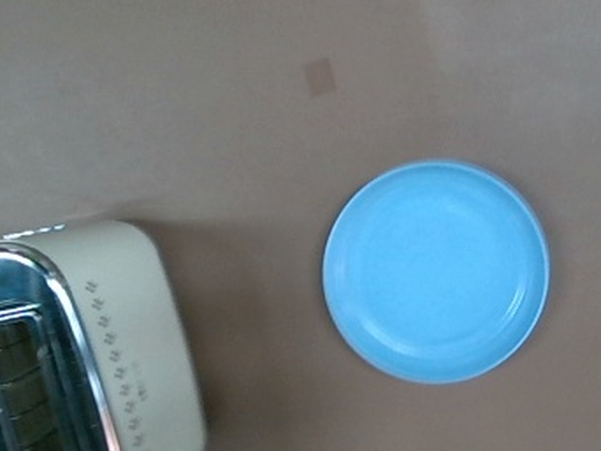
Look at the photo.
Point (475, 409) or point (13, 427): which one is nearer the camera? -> point (13, 427)
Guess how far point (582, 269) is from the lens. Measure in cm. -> 59.2 centimetres
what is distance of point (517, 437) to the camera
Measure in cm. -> 61.7 centimetres
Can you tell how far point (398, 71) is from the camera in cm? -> 60.3 centimetres
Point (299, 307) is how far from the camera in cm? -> 64.0 centimetres
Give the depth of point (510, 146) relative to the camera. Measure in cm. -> 59.2 centimetres
